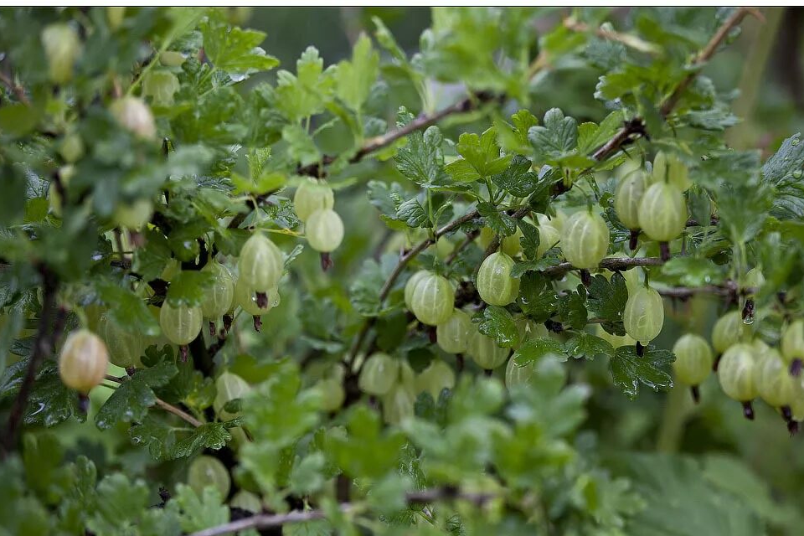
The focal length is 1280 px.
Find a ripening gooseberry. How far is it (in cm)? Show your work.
Pixel: (739, 374)
Edge pixels: (736, 343), (744, 415)
Apparent size = sqrt((744 - 736)**2 + (415 - 343)**2) = 72 px
Real size ~ 2.4 cm
Distance from the camera = focal length * real size / apparent size = 1280 * 2.4 / 72 = 42.7 cm
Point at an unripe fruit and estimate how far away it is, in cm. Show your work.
Pixel: (82, 361)
Edge pixels: (80, 393), (85, 329)
Apparent size = sqrt((85 - 80)**2 + (393 - 329)**2) = 64 px
Real size ~ 2.0 cm
Distance from the camera = focal length * real size / apparent size = 1280 * 2.0 / 64 = 40.0 cm
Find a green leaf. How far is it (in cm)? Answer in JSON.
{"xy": [689, 520], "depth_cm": 65.2}
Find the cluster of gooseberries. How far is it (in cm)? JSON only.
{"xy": [753, 367], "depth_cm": 41.7}
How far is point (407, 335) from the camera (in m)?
0.54
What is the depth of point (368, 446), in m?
0.37
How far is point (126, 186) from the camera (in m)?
0.36
